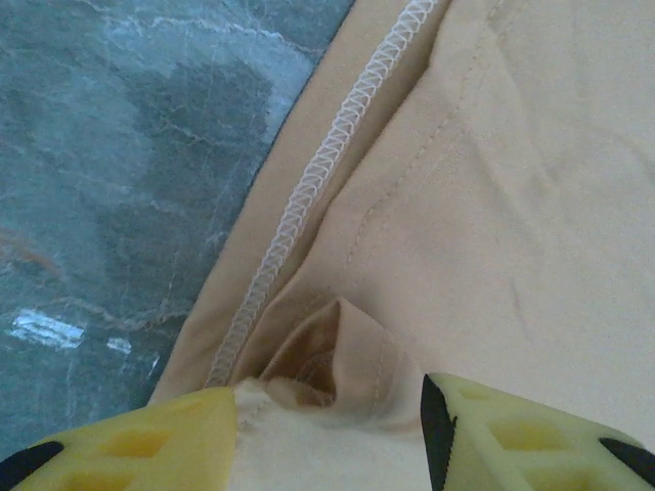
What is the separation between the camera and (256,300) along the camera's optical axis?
11.1 cm

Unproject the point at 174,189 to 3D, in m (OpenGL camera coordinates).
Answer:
(-0.036, 0.014, -0.096)

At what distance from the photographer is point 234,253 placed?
10.5 centimetres

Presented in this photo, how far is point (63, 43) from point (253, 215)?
53mm

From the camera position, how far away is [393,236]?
11.6cm

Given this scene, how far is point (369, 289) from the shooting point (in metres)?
0.119

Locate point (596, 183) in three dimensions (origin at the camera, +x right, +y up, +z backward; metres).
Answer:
(0.090, 0.021, -0.130)

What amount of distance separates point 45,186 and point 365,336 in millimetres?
83

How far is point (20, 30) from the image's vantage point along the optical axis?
8.0 cm

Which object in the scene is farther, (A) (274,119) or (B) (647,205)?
(B) (647,205)

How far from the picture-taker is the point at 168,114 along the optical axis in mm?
91

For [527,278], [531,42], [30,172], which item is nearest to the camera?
[30,172]

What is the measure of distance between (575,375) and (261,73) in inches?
6.23

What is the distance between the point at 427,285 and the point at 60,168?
102mm

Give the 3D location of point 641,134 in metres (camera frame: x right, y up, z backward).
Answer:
(0.103, 0.036, -0.130)

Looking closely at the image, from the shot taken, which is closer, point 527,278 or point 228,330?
point 228,330

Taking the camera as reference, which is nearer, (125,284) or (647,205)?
(125,284)

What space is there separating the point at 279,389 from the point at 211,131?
0.218 ft

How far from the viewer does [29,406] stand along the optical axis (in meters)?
0.103

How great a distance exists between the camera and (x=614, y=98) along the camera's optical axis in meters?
0.123

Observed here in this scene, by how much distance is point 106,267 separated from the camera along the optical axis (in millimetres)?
98

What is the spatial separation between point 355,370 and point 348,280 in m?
0.026

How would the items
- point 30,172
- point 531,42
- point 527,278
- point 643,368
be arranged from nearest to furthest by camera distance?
point 30,172, point 531,42, point 527,278, point 643,368
